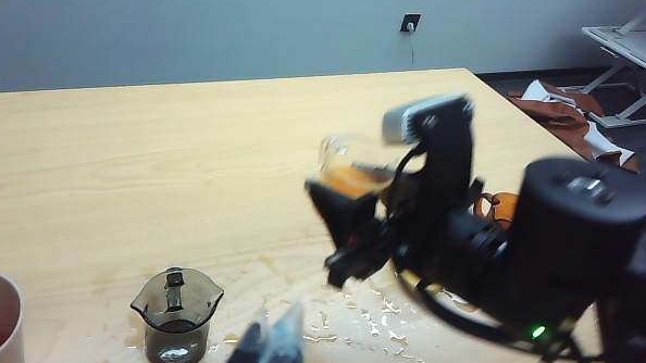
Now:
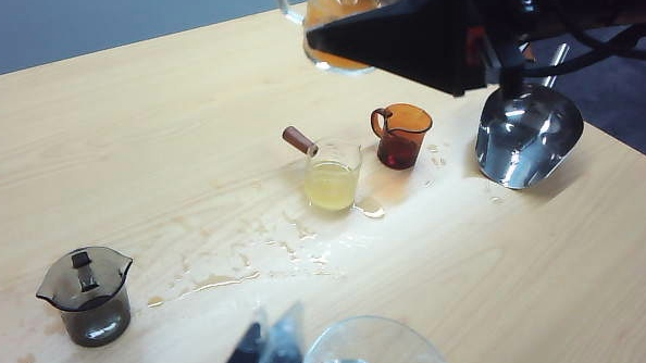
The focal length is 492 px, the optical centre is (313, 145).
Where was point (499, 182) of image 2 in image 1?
hidden
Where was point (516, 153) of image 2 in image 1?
hidden
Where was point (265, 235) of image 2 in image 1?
[348, 297]
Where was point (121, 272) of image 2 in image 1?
[210, 301]
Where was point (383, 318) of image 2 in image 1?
out of view
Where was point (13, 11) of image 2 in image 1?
[144, 29]
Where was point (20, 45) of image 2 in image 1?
[142, 60]
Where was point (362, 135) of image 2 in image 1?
hidden
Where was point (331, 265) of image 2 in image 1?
[411, 349]
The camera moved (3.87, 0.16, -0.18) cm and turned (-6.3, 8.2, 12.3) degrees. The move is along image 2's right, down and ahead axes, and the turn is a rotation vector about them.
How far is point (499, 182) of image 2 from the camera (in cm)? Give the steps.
Match in image 1: hidden, so can't triangulate
Estimated depth ≈ 60.2 cm
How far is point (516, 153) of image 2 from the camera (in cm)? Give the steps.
Match in image 1: hidden, so can't triangulate
Estimated depth ≈ 61.3 cm
